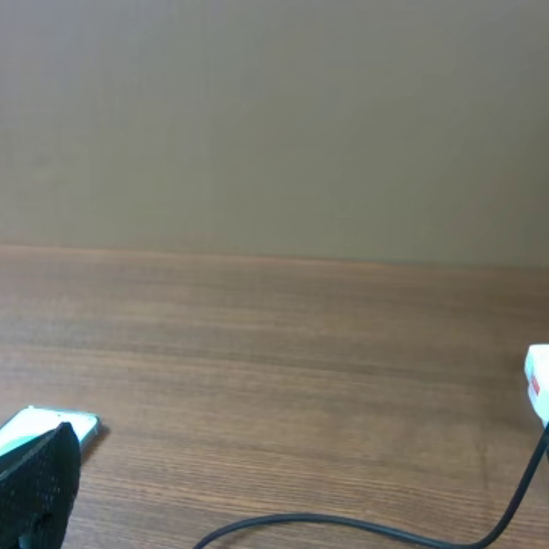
Is the phone at [34, 421] still farther away than 8.7 centimetres along the line the tool tip is pointing?
(A) No (B) Yes
B
Left or right: where is the phone at [34, 421] relative to the jaws?
(A) right (B) left
B
